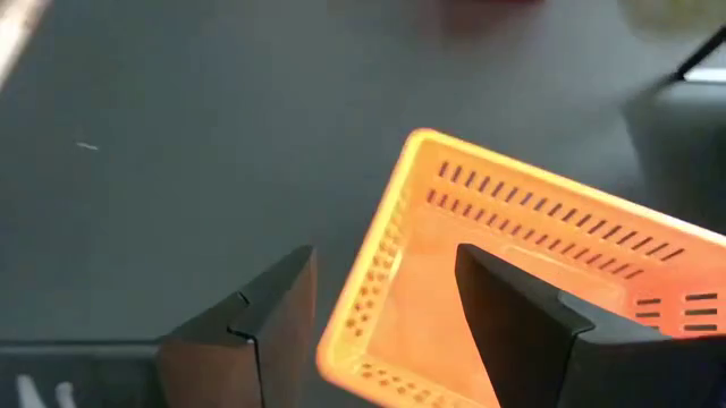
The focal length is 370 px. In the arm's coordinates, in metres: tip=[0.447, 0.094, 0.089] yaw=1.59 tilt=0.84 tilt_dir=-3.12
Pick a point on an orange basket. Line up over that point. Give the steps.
Orange basket: pixel (633, 260)
Where the gripper would land: (384, 322)
Gap right in the picture ≈ 0.123 m
Gap up in the picture ≈ 0.025 m
Picture right, in the arm's axes = (cos(yaw), sin(yaw)) = (cos(1.59), sin(1.59)) = (-0.019, 1.000)
Picture up, in the arm's axes = (-sin(yaw), cos(yaw)) = (-1.000, -0.019)
Move = gap right × picture right + gap up × picture up = 0.123 × (-0.019, 1.000) + 0.025 × (-1.000, -0.019) = (-0.027, 0.123) m
Target = tip + move = (0.447, 0.094) + (-0.027, 0.123) = (0.420, 0.217) m
Distance to move = √((-0.027)² + 0.123²) = 0.126 m
Lined up before moving (within 0.02 m)? 0.126 ≥ 0.02, so no
